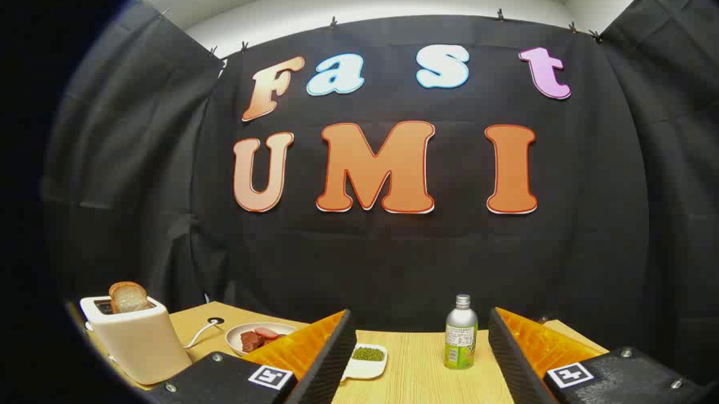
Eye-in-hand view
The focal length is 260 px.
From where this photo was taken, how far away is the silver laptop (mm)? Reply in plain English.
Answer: This image doesn't seem to have a silver laptop in it.
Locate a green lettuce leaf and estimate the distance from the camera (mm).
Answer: I can't tell, because I don't see any green lettuce leaf.
Locate a green-labelled metal bottle with one point.
Answer: column 460, row 333
